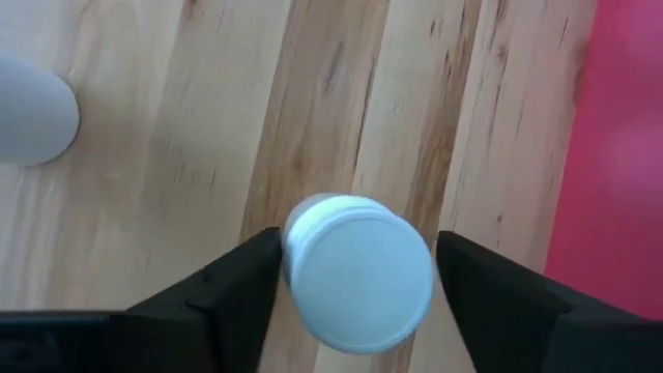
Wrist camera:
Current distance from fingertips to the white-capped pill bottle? About 30 millimeters
